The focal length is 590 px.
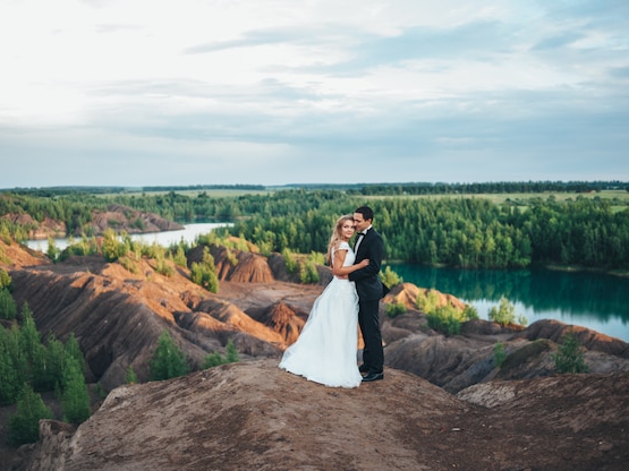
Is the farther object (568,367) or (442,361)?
(442,361)

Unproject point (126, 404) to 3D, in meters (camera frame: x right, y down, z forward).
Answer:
(-3.87, 3.49, 12.07)

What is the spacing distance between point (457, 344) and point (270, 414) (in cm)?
2746

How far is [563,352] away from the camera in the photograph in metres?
19.4

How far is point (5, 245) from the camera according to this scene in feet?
194

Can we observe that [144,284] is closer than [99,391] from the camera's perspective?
No

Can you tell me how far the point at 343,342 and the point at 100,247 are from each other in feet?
224

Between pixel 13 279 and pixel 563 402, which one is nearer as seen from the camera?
pixel 563 402

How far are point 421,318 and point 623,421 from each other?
40.1 meters

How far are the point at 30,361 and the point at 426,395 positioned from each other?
2691 centimetres

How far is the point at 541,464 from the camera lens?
8073 mm

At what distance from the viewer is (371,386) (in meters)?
11.1

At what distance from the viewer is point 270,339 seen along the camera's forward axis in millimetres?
41120

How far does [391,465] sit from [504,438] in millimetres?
2260

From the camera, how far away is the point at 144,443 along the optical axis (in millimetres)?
9762

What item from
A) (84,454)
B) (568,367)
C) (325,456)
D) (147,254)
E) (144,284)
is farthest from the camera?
(147,254)

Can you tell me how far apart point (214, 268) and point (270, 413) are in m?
56.7

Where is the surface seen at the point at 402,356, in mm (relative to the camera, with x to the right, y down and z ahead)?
(5259, 7191, 34941)

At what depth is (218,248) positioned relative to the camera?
240ft

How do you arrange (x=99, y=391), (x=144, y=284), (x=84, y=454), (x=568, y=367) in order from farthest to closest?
(x=144, y=284) > (x=99, y=391) > (x=568, y=367) > (x=84, y=454)

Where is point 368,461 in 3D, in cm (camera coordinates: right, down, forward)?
(74, 310, 804)

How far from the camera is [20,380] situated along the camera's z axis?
29.2 metres

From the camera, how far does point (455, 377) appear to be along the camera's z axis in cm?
3015
